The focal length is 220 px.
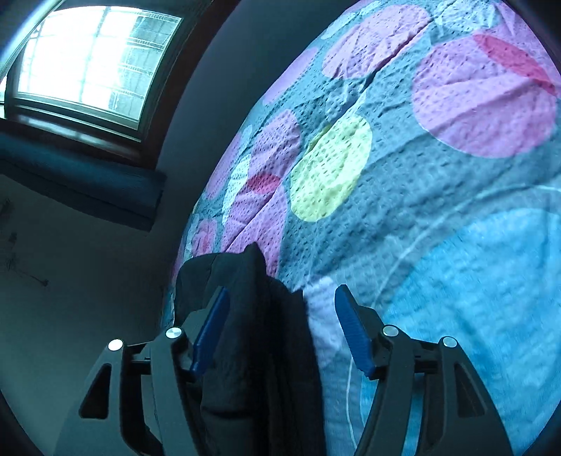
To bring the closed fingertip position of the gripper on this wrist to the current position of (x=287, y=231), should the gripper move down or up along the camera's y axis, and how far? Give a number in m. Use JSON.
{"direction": "up", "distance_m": 0.042}

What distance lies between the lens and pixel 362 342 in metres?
0.074

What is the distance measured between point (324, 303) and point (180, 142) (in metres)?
0.742

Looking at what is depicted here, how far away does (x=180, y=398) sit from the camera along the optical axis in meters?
0.044

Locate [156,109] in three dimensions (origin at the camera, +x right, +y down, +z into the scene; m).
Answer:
(-0.425, -0.424, 0.540)

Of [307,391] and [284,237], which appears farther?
[284,237]

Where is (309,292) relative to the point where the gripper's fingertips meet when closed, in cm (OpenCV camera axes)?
(1.9, 0.6, 3.1)

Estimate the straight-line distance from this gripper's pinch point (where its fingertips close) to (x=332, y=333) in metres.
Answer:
0.042

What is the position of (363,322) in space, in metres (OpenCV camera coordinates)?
(0.033, 0.036, 0.082)

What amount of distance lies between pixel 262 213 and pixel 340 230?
124 mm

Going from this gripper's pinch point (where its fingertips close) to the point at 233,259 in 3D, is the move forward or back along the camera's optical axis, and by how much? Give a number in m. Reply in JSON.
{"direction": "forward", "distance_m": 0.056}

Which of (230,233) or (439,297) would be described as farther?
(230,233)

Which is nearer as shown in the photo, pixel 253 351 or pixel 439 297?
pixel 439 297

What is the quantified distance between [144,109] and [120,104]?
162 mm

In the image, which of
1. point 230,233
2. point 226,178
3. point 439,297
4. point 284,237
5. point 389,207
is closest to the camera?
point 439,297

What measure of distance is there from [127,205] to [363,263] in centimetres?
84.8

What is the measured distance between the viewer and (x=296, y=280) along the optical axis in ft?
0.578

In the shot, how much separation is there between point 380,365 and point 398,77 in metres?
0.188

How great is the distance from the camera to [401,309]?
96 millimetres

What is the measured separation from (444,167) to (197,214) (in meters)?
0.560

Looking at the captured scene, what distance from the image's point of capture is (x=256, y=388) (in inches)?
4.58

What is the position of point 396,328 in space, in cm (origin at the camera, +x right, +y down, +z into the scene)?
(4.6, 3.7, 7.4)

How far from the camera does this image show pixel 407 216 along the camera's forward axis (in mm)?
104

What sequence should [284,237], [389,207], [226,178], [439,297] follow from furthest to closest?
[226,178], [284,237], [389,207], [439,297]

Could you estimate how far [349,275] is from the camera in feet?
0.438

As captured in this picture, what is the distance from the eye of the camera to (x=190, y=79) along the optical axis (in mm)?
479

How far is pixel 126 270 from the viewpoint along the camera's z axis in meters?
1.172
